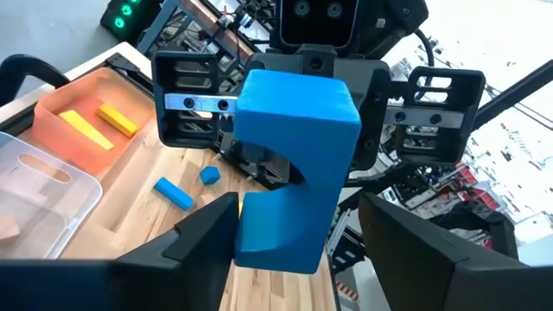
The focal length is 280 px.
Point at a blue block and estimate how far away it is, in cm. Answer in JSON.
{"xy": [296, 117], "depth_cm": 7.4}
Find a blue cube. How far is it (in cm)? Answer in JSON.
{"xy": [210, 175], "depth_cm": 61.2}
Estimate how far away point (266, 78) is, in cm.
9.3
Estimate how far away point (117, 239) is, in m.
0.409
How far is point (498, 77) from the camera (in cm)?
275.0
